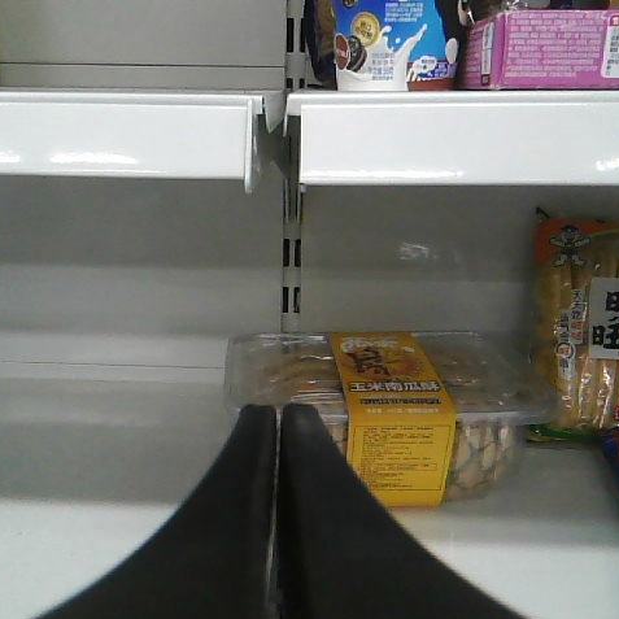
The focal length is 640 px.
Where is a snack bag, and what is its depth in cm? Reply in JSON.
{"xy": [601, 347], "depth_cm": 55.2}
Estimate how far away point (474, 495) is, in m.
0.482
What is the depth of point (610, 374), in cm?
55.2
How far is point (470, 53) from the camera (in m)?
0.342
